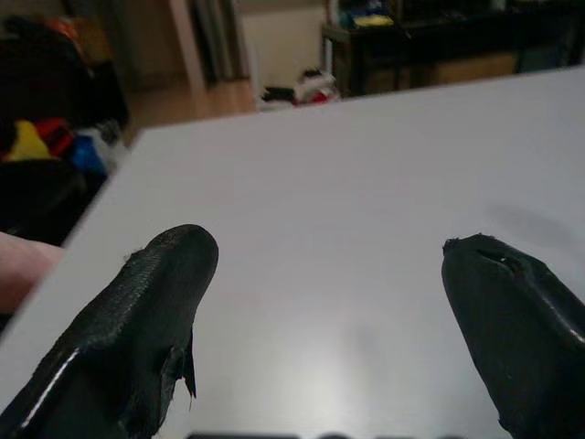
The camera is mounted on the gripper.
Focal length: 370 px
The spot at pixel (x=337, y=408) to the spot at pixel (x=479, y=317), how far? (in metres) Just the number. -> 0.154
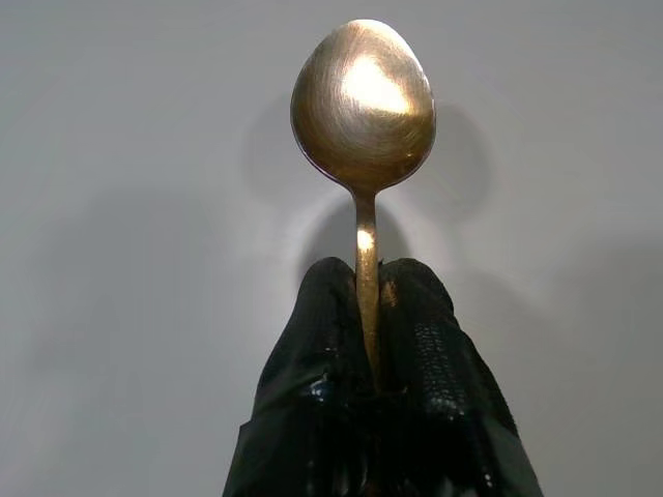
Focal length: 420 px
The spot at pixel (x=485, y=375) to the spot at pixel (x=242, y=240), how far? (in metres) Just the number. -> 0.115
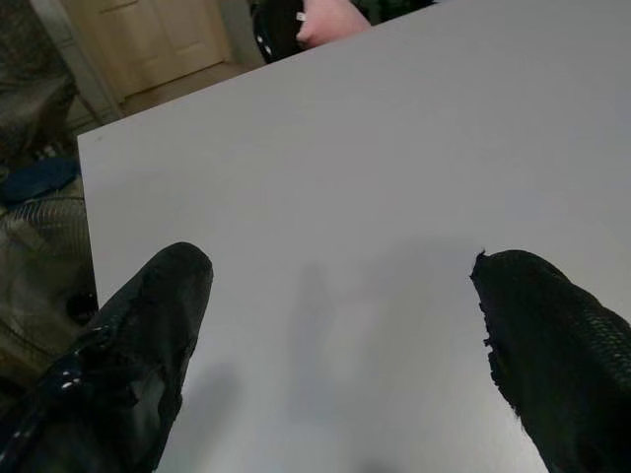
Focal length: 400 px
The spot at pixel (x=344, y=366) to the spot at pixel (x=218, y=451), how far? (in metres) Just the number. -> 0.060
